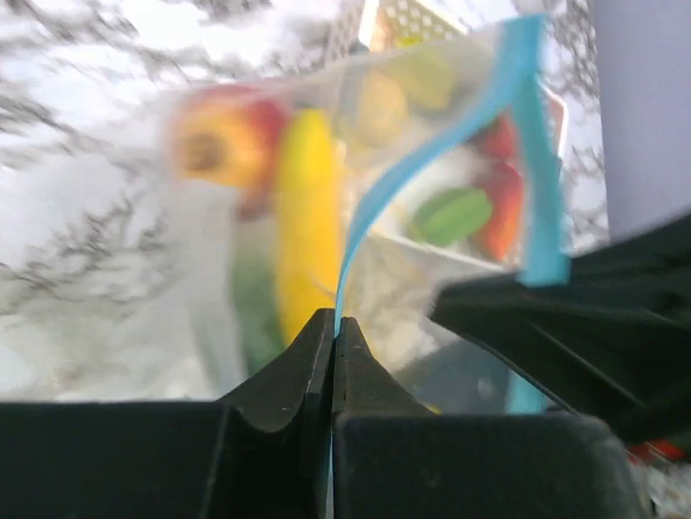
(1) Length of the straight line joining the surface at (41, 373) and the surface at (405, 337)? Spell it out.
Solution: Thirty-four centimetres.
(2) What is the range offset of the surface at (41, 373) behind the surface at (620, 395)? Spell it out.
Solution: Seventeen centimetres.
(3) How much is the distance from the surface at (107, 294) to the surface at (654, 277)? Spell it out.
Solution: Thirty-five centimetres.
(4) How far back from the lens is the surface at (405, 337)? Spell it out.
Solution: Fifty-three centimetres.
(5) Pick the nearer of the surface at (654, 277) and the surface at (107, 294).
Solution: The surface at (654, 277).
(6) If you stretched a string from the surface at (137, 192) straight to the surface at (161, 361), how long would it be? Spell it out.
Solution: Thirteen centimetres.
